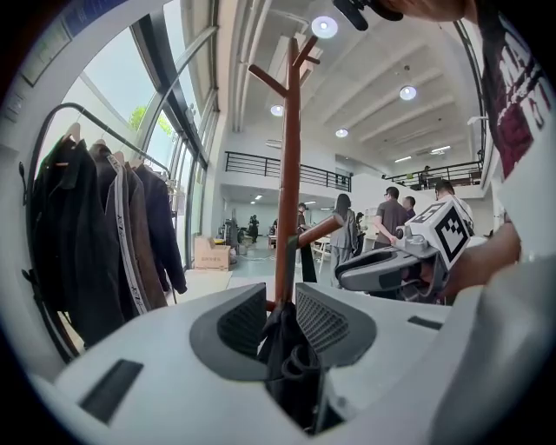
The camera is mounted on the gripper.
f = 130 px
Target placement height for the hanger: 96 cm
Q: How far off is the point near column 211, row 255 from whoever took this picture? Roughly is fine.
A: The estimated depth of the point near column 211, row 255 from the camera is 8 feet.
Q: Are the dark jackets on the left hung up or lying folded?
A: They are hung up on a rack.
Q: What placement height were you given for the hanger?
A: 96 cm
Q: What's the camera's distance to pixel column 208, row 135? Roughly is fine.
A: The distance from the camera to pixel column 208, row 135 is 10 feet.
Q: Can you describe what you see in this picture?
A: A fisheye view past gripper jaws shows a reddish-brown wooden stand with angled pegs, a rack of dark jackets on the left, and people standing in a bright, high-ceilinged room.
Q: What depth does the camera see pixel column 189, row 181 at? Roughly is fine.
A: The range from the camera to pixel column 189, row 181 is 7 feet.
